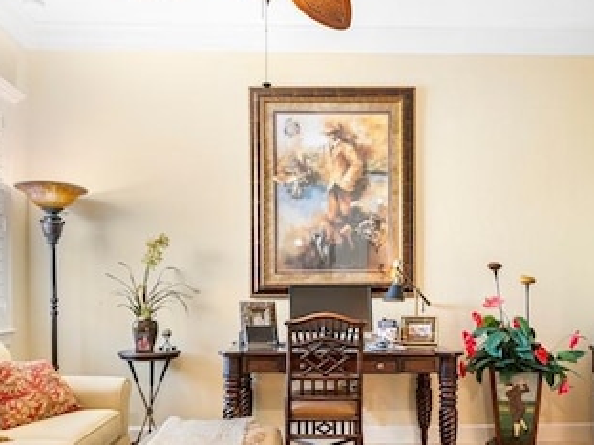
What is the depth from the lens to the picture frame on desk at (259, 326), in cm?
349.4
